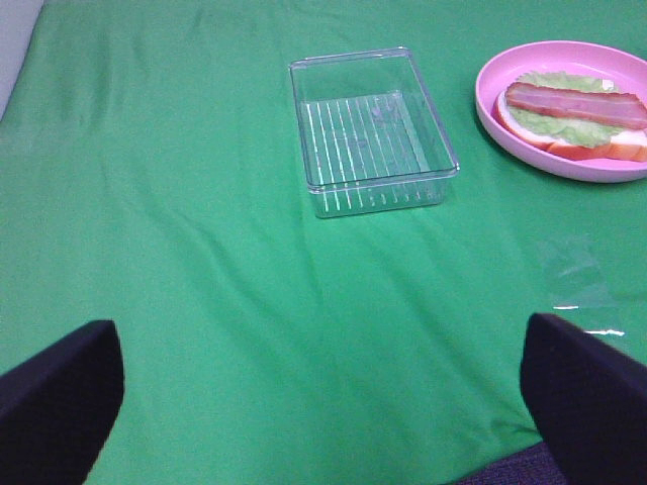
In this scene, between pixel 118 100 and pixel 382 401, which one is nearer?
pixel 382 401

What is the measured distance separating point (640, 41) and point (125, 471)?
701 millimetres

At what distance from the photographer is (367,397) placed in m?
0.353

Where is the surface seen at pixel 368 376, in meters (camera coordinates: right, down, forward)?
(0.034, 0.113, 0.363)

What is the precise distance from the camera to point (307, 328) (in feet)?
1.274

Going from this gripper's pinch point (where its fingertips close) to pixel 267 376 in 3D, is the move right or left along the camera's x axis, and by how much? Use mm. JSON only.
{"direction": "left", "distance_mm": 39}

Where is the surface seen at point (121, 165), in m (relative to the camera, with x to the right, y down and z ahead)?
(-0.204, -0.056, 0.512)

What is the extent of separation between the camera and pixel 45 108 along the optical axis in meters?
0.575

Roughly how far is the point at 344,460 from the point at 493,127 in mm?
335

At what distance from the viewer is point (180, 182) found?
0.494 m

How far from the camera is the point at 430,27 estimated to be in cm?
65.0

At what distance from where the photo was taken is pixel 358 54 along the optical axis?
0.539 m

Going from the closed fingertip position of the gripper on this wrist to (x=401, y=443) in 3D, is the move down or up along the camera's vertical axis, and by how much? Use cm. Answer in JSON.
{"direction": "down", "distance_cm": 11.6}

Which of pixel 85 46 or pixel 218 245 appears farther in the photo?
pixel 85 46

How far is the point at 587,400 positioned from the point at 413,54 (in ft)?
1.893

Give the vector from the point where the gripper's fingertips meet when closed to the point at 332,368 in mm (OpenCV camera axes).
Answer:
(8, 77, 247)

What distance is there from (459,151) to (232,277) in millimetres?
261

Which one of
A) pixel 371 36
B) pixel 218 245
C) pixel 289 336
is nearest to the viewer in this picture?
pixel 289 336

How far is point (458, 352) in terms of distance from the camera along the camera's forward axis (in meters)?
0.372

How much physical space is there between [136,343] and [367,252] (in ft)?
0.654

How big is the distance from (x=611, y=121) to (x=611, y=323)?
0.689ft

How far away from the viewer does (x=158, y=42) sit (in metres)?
0.653

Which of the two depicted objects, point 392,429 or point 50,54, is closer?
point 392,429

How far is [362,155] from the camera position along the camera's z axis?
50.7cm

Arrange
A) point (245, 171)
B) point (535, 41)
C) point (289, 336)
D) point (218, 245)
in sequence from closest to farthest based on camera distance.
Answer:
point (289, 336) < point (218, 245) < point (245, 171) < point (535, 41)

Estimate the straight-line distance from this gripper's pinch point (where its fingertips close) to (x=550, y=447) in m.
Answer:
0.054

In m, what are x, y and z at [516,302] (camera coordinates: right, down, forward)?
(0.154, 0.065, 0.396)
